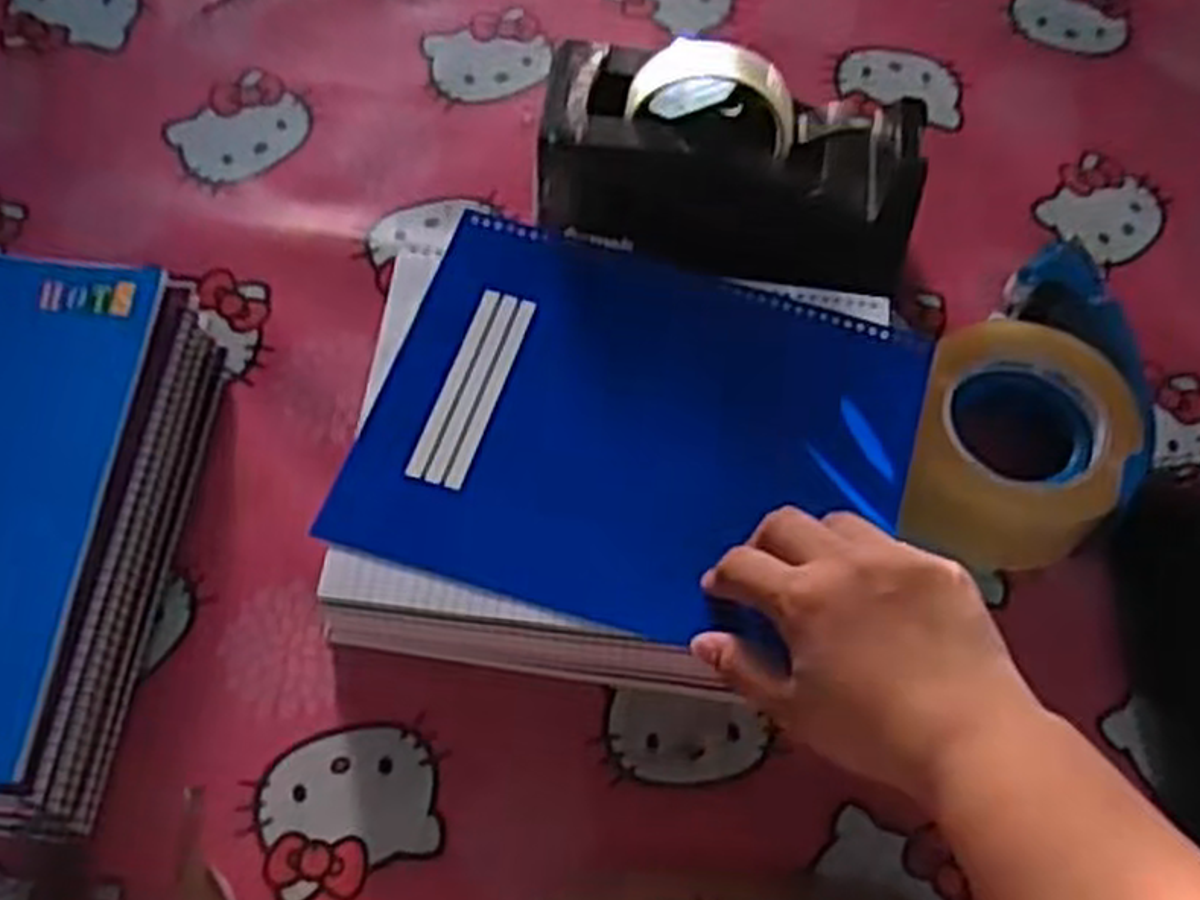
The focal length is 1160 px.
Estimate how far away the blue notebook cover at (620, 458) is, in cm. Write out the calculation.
Opposite edges: (383, 379), (897, 526)
True size ≈ 24.9 cm
Size in the image = sqrt((897 - 383)^2 + (526 - 379)^2) = 535 px
Distance from the camera = focal length * true size / size in the image = 1160 * 24.9 / 535 = 54.0 cm
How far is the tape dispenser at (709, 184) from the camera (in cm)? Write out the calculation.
Opposite edges: (541, 114), (918, 209)
True size ≈ 20.4 cm
Size in the image = sqrt((918 - 541)^2 + (209 - 114)^2) = 389 px
Distance from the camera = focal length * true size / size in the image = 1160 * 20.4 / 389 = 60.8 cm
